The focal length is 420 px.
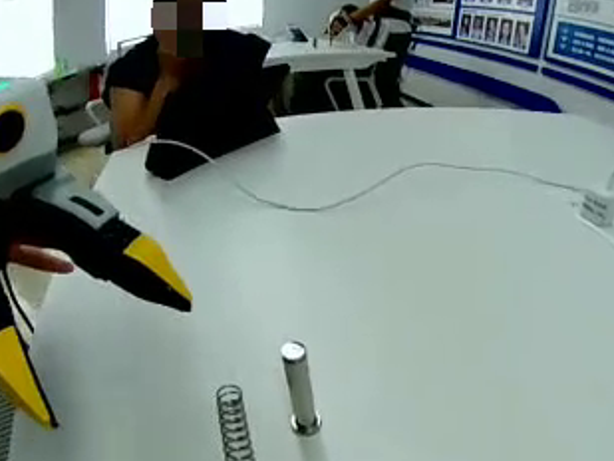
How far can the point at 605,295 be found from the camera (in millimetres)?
287

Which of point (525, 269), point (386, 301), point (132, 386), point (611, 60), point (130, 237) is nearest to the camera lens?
point (130, 237)

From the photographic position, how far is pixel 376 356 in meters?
0.253

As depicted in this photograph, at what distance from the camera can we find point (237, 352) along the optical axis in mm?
267

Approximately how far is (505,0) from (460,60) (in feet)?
2.608

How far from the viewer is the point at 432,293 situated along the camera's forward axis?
30.5 centimetres

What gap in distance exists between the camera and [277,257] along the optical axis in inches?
14.25

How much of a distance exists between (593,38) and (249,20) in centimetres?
329.0

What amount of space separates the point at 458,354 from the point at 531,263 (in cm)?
14.4

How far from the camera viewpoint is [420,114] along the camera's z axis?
2.634 ft

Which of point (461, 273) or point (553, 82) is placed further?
point (553, 82)

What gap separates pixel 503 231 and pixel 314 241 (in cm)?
18.5

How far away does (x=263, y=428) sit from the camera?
0.698ft

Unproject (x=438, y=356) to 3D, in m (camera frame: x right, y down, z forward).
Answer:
(0.082, 0.080, 0.247)

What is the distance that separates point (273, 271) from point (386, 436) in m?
0.176

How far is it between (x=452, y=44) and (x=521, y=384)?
12.735ft

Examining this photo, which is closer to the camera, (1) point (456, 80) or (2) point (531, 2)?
(2) point (531, 2)

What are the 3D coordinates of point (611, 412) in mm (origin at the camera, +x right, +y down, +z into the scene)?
(182, 107, 188)

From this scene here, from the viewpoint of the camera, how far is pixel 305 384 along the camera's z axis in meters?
0.191

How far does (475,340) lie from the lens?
25.7cm

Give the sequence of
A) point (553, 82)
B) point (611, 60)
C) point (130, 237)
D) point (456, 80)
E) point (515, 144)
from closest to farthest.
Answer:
point (130, 237)
point (515, 144)
point (611, 60)
point (553, 82)
point (456, 80)

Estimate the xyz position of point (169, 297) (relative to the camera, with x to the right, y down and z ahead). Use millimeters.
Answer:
(-72, 30, 207)
